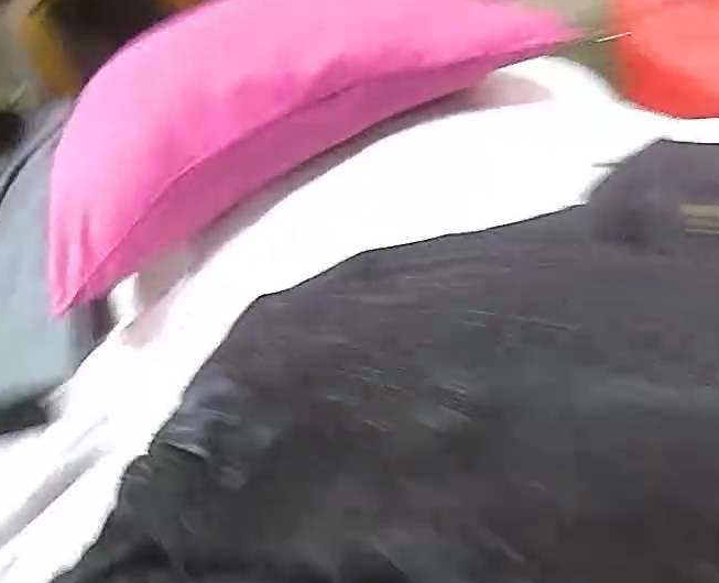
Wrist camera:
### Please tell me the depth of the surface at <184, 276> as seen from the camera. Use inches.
22.6 in

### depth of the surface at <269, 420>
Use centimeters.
33.3 cm

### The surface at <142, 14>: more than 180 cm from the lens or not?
no

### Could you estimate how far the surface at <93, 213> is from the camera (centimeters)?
46.6 cm

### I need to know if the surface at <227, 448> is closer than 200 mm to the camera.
no

